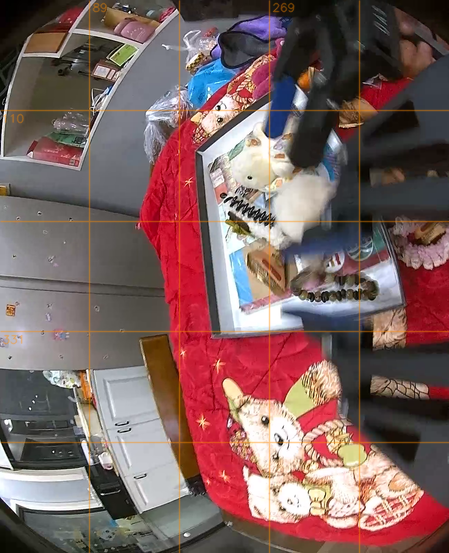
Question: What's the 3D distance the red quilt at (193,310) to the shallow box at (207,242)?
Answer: Approximately 4.6 inches

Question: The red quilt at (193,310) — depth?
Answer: Approximately 13.3 inches

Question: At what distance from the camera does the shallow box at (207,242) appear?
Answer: Approximately 11.1 inches

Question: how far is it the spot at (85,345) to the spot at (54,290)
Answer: Approximately 12.1 inches

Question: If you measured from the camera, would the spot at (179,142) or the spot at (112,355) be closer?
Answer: The spot at (179,142)

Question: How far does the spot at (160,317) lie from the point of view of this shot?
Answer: Approximately 46.0 inches

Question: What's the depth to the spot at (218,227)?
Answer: Approximately 11.7 inches

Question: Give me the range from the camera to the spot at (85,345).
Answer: Approximately 32.2 inches

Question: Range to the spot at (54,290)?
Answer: Approximately 30.0 inches

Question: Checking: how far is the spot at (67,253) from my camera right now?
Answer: Approximately 33.2 inches

